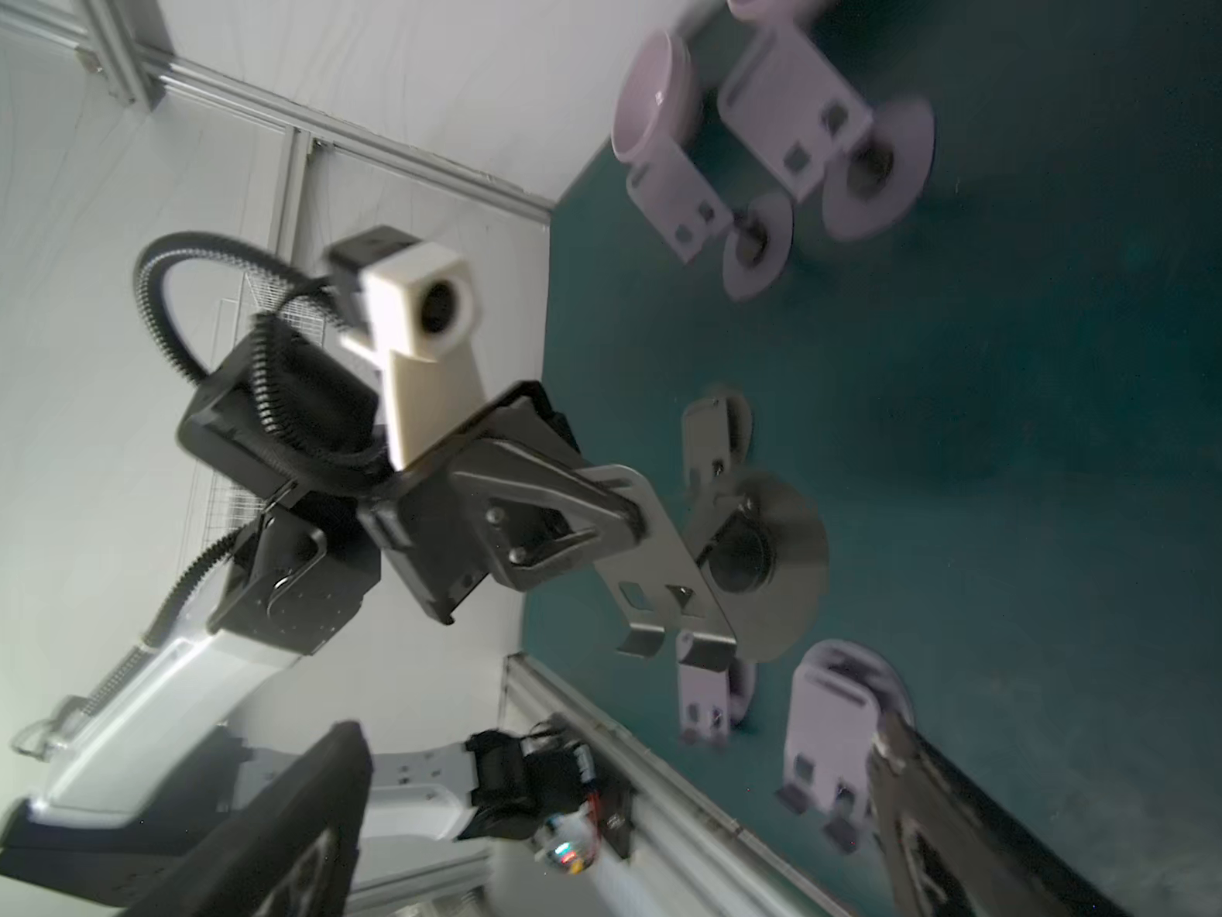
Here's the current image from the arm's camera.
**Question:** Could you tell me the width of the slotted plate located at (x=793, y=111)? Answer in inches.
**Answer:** 3.2 inches.

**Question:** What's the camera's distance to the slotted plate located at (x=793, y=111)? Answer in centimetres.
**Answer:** 32.0 centimetres.

